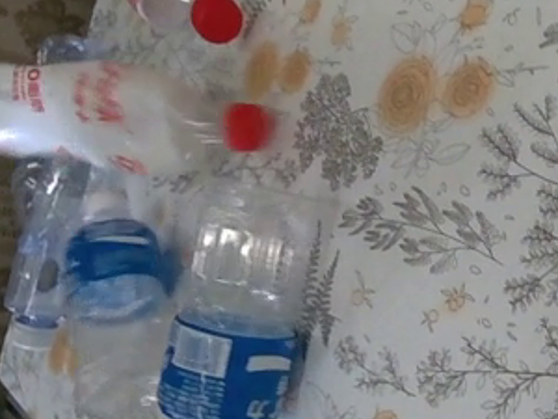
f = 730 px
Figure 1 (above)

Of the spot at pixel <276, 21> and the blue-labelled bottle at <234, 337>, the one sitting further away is the spot at pixel <276, 21>.
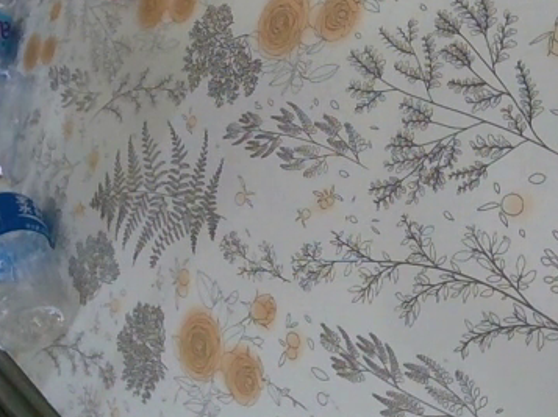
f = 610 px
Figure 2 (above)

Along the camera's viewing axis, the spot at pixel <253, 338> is 13 inches out.
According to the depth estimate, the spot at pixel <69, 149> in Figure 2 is 20 inches from the camera.
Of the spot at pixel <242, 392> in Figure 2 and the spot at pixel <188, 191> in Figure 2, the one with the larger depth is the spot at pixel <188, 191> in Figure 2.
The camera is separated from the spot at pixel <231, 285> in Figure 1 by 18 inches.
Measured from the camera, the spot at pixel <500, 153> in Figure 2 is 10 inches away.
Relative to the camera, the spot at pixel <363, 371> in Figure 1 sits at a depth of 14 inches.
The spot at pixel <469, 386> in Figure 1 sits 12 inches from the camera.
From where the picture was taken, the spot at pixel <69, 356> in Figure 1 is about 25 inches away.
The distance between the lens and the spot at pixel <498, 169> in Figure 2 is 10 inches.
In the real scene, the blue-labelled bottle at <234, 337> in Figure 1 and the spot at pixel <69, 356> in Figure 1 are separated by 13 inches, point to point.
